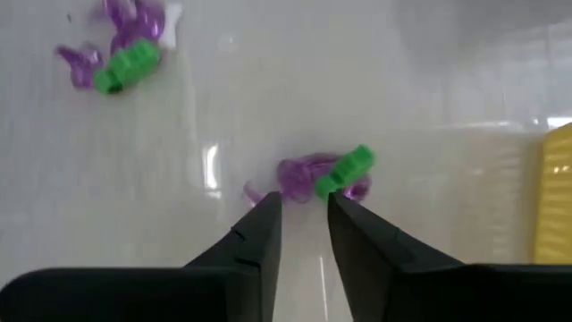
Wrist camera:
In this picture, how far from the camera is the point at <243, 28>? (in centimeters) Number only. -> 15.7
farther from camera: the point at <538, 92> or the point at <565, 153>? -> point at <538, 92>
Estimate depth: the point at <178, 32>. (in centimeters) Number only. -> 15.4
Depth of the point at <443, 97> from the viewer? (in centimeters) Number only. -> 16.2
How far apart, point to point, are the point at <443, 97> and the point at <538, 92>? (in centimeters) Number only. -> 5.8
What distance is the point at <275, 17> from the camera at? (in centimeters) Number only. -> 15.9
